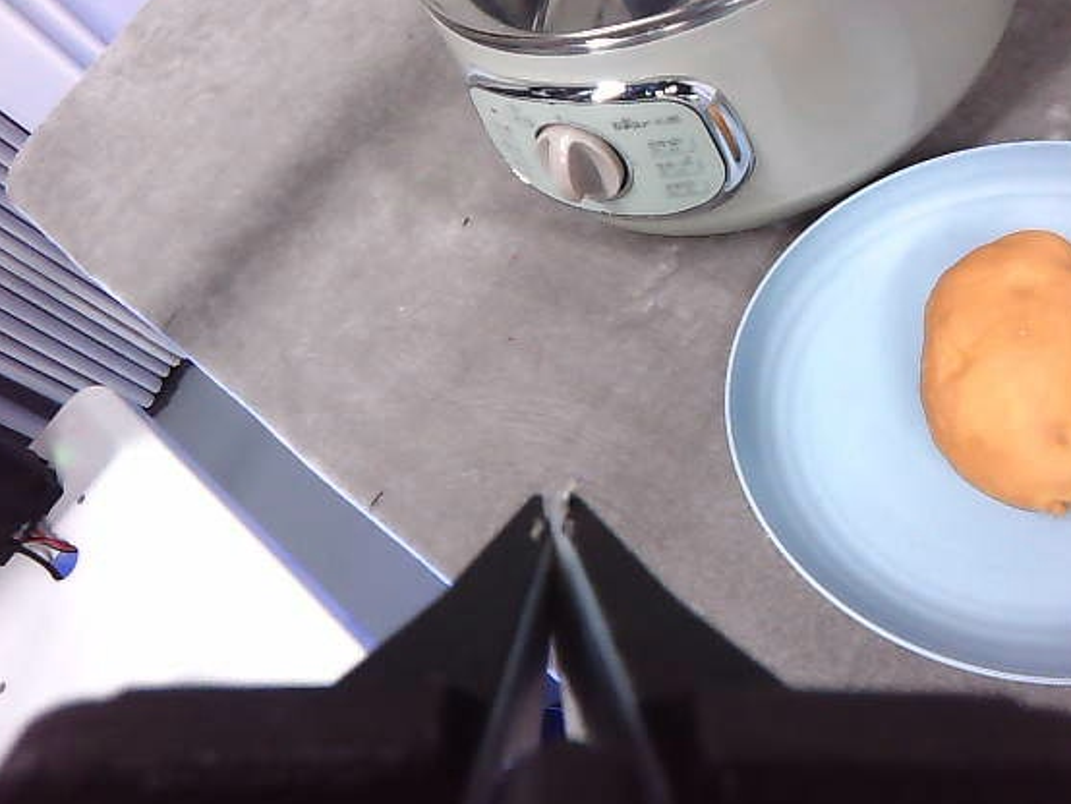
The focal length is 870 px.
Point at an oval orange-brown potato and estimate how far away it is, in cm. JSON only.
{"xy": [1027, 372], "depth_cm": 26.5}
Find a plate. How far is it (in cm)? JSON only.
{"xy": [992, 588], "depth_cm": 29.1}
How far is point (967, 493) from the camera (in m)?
0.309
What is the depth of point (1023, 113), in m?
0.370
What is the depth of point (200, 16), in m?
0.703
